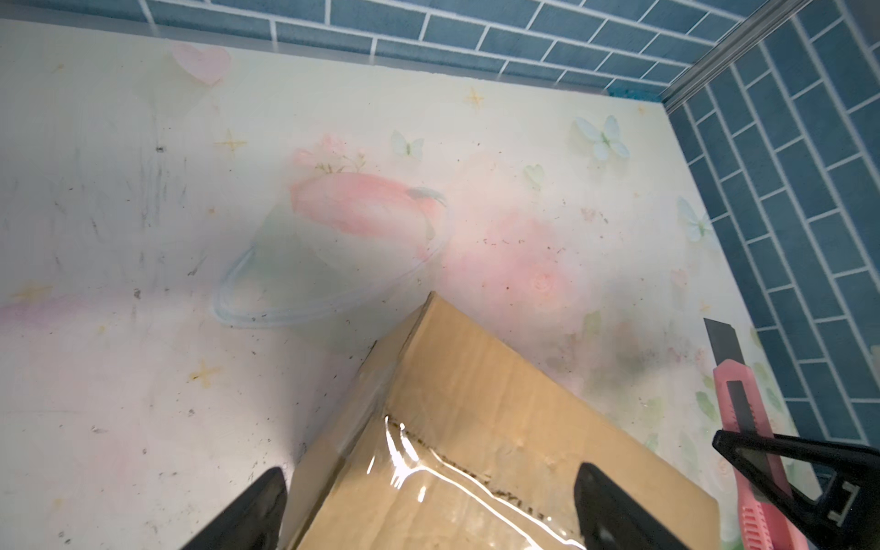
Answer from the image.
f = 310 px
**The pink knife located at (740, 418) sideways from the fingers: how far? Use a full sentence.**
The arm's lateral step to align the jaws with the pink knife located at (740, 418) is 245mm right.

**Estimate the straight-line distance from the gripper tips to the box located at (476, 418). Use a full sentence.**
From the fingertips, the distance to the box located at (476, 418) comes to 68mm.

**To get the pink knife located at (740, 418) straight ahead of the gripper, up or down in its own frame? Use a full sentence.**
For pointing at the pink knife located at (740, 418), the required vertical shift in gripper coordinates is down.

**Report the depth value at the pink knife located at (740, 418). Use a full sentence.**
The z-distance from the camera to the pink knife located at (740, 418) is 239mm.

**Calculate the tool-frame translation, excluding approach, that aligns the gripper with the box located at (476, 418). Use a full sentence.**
Aligning the claw with the box located at (476, 418) in the gripper's own frame takes 26mm right and 33mm down.

